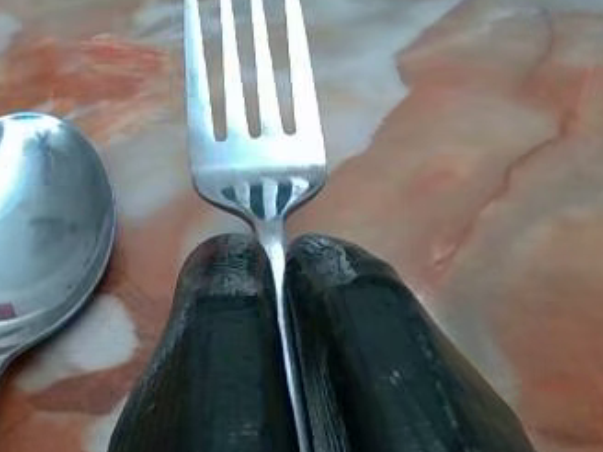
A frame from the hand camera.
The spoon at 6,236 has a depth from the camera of 13.0 cm.
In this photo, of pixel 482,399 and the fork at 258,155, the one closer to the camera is pixel 482,399.
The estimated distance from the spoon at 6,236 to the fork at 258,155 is 4.9 cm.
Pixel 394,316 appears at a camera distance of 7.6 cm.
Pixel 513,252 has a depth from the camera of 15.6 cm.
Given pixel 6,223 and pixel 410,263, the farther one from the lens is pixel 410,263.
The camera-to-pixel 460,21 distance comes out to 24.0 cm.
